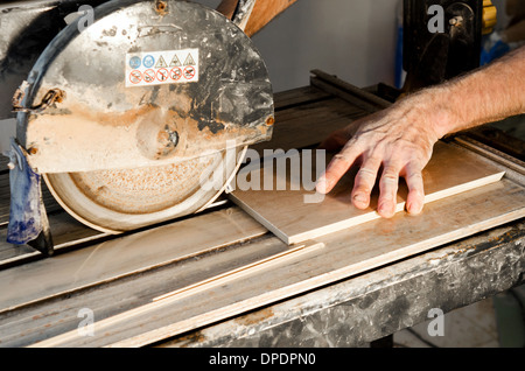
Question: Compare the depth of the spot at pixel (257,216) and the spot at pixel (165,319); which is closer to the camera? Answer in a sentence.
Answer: Of the spot at pixel (165,319) and the spot at pixel (257,216), the one nearer the lens is the spot at pixel (165,319).

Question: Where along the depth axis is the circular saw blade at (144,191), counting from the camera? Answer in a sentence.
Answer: Looking through the camera, the circular saw blade at (144,191) is about 1.4 m away.

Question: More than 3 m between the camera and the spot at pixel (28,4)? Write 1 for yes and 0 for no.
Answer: 0

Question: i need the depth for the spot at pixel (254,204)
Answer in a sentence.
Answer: The camera is separated from the spot at pixel (254,204) by 1.5 m.

